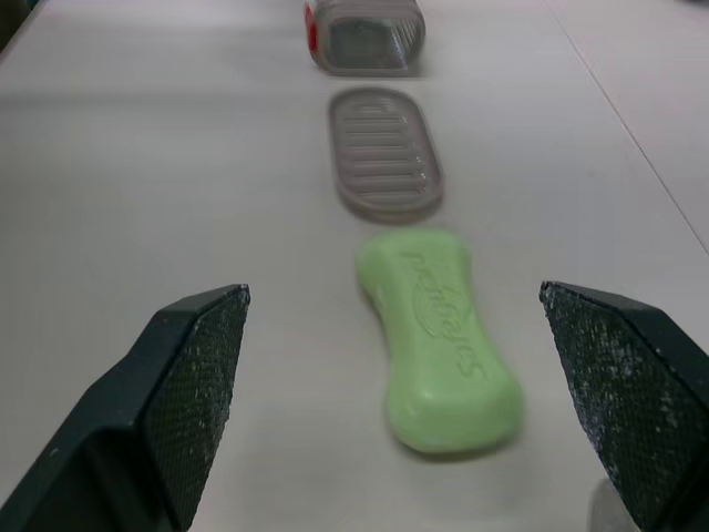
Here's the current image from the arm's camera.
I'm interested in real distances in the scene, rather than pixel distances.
the spot at 634,164–the spot at 143,374 distance: 284 millimeters.
the spot at 389,458–the spot at 238,325 distance: 71 millimeters.
the spot at 650,433–the spot at 671,511 distance: 10 millimeters.
depth of the spot at 634,164: 254 millimeters.
the spot at 143,374 camera range: 62 millimeters.
the spot at 479,464 or the spot at 650,433 in front: The spot at 650,433.
